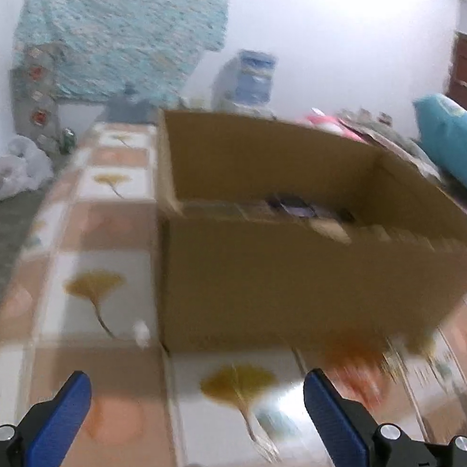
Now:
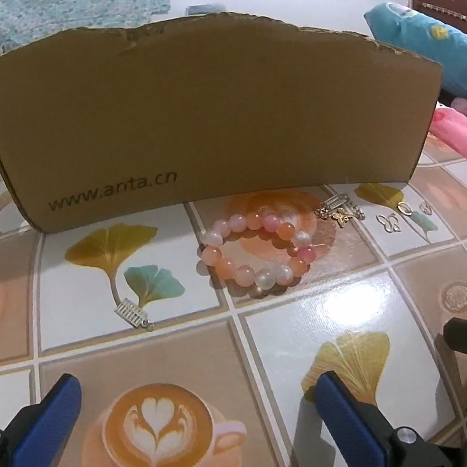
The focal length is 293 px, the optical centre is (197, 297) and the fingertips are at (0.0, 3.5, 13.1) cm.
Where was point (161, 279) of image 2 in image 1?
[284, 424]
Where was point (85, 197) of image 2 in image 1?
[223, 339]
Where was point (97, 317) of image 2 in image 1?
[238, 452]
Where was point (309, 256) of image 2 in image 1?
[375, 407]
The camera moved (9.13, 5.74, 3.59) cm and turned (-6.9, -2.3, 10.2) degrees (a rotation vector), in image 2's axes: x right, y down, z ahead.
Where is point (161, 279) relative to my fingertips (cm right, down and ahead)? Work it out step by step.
Match in image 1: (284, 424)
Lens distortion: too large to triangulate
Estimated depth ~ 13.9 cm
Right of the camera = (x - centre x) * depth / focal length = (161 - 197) * 13.9 / 293 = -1.7 cm
Down from the camera = (y - centre y) * depth / focal length = (279 - 297) * 13.9 / 293 = -0.9 cm
From the fingertips = (right, down, depth) - fingertips = (-1.7, -0.9, 13.9) - (0.0, 3.5, 13.1) = (-1.7, -4.4, 0.8) cm
Would closing now pinch that exact spot? no
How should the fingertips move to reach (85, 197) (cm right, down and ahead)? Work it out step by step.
Match in image 1: (223, 339)
Lens distortion: too large to triangulate
Estimated depth ~ 15.1 cm
Right of the camera ~ -6.4 cm
Down from the camera ~ -5.7 cm
From the fingertips = (right, down, depth) - fingertips = (-6.4, -5.7, 15.1) - (0.0, 3.5, 13.1) = (-6.4, -9.2, 2.0) cm
Would closing now pinch that exact spot? no
